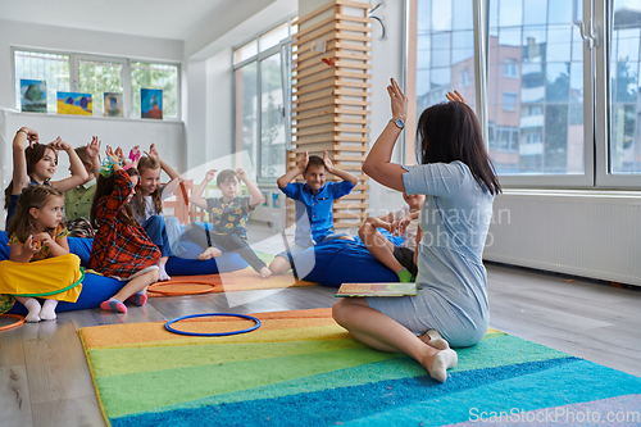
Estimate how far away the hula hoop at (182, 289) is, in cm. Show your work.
Endpoints: (148, 289), (216, 287)
True size ≈ 38.6 cm
Apparent size = √((216 - 148)² + (289 - 287)²) = 68 px
Focal length ≈ 530 px
Distance = focal length · true size / apparent size = 530 · 38.6 / 68 = 300.9 cm
